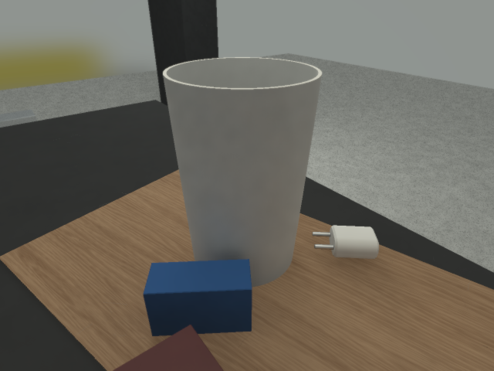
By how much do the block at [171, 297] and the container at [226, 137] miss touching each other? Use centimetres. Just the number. 1.1
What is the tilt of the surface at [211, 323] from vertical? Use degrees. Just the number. 0
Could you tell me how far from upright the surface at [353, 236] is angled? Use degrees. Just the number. 88
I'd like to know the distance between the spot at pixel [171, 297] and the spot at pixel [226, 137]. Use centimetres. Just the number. 11.4
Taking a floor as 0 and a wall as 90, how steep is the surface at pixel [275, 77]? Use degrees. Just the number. 88
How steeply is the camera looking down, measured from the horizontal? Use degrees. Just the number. 30
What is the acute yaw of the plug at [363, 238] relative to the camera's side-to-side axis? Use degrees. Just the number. 4
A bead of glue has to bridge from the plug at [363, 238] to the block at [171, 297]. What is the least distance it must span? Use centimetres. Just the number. 8.1
